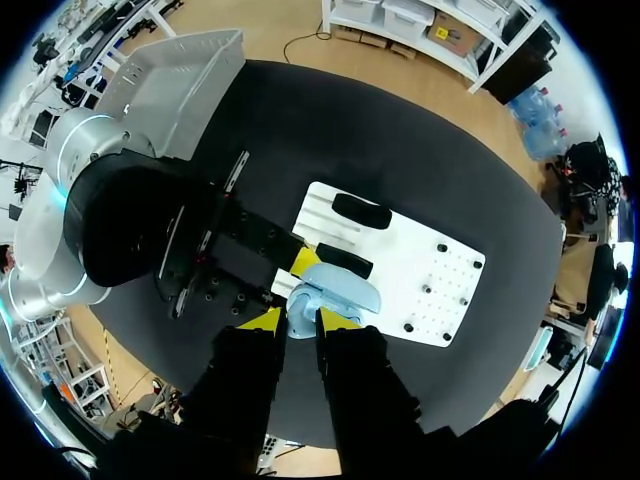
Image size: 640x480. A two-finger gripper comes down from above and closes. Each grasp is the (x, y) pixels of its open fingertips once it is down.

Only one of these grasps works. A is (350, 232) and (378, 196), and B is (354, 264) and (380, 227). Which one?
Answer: A

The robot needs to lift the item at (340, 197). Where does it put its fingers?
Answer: [[352, 231], [364, 194]]

